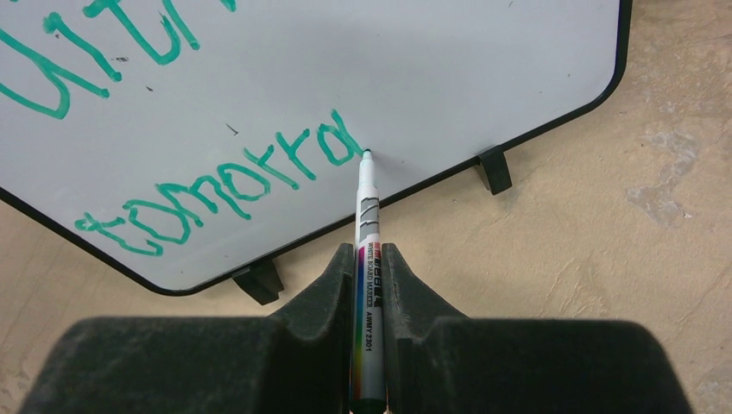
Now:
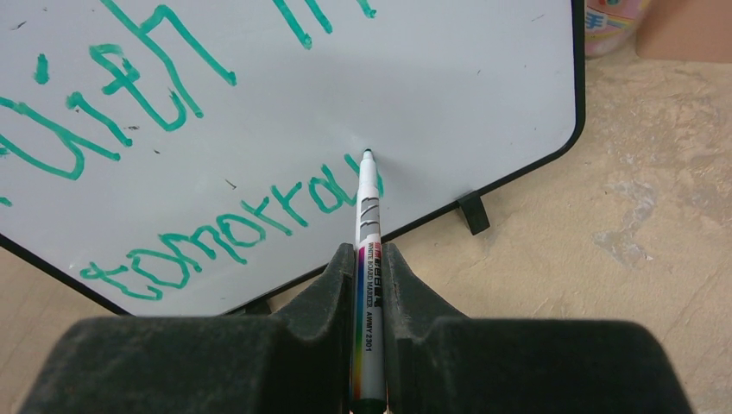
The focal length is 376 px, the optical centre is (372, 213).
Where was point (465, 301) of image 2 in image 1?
[485, 261]
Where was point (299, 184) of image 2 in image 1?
[307, 131]
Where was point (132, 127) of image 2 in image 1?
[120, 58]
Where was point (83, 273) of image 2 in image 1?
[78, 225]
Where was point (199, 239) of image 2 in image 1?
[199, 190]
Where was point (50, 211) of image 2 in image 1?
[39, 156]
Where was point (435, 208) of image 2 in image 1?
[454, 159]
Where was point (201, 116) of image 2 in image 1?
[197, 47]
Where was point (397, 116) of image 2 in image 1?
[415, 48]
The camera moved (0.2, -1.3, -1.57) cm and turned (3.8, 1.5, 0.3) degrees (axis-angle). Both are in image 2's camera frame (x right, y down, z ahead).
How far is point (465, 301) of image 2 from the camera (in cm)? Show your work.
Match in image 1: (485, 261)
Lens distortion: small
With the camera's turn undone = (485, 261) rotated by (-3.8, -1.5, -0.3) degrees = (476, 286)
Disparity in y = 286 - 301 = -15 px
Pixels from centre = 286 - 213 = 73 px
Depth = (focal length * move down - pixels from centre * move ahead) / disparity = (376 * (-1.3) - 73 * (-1.57)) / (-15) = (-488.8 - (-114.61)) / (-15) = -374.19 / (-15) = 24.9 cm
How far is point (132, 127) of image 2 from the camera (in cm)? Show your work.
Match in image 1: (120, 58)
Lens distortion: small
With the camera's turn undone = (120, 58) rotated by (-3.8, -1.5, -0.3) degrees = (111, 85)
Disparity in y = 85 - 127 = -42 px
Pixels from centre = 85 - 213 = -128 px
Depth = (focal length * move down - pixels from centre * move ahead) / disparity = (376 * (-1.3) - (-128) * (-1.57)) / (-42) = (-488.8 - 200.96) / (-42) = -689.76 / (-42) = 16.4 cm
